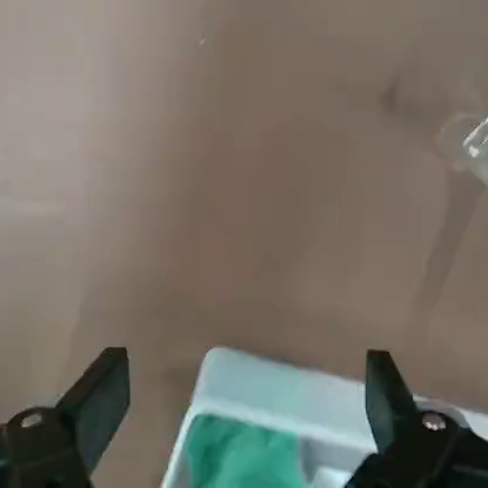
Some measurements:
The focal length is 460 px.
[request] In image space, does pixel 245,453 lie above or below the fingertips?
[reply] Below
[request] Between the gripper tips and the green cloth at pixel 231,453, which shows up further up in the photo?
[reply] The gripper tips
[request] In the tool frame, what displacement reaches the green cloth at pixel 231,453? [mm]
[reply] left: 32, down: 185, forward: 212
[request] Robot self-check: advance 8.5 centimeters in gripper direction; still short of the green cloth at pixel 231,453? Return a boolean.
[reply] True
